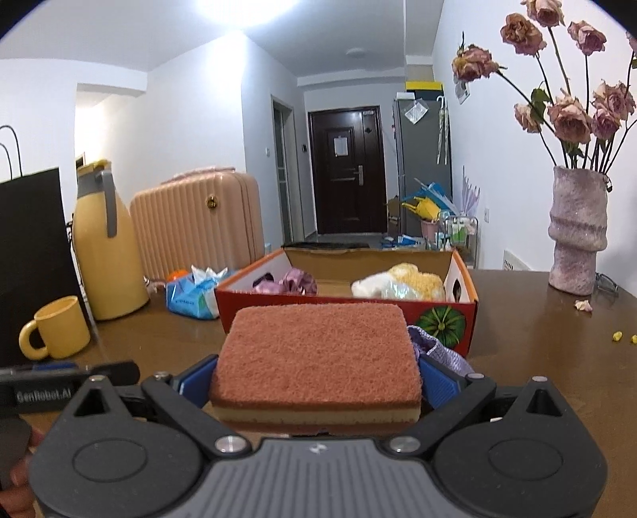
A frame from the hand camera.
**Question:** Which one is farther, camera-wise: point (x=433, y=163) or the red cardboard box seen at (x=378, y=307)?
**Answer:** Point (x=433, y=163) lies farther out.

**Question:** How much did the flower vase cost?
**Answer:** I can't tell its price from the photo.

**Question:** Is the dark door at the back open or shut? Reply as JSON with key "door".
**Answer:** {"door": "shut"}

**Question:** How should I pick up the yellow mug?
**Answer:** Grip it by its handle or around its body and keep it upright in case there is liquid inside.

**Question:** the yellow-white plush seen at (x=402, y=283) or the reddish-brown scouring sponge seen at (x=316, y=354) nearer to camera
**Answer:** The reddish-brown scouring sponge is in front.

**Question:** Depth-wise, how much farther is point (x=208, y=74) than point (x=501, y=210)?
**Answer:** 3.3 feet, approximately.

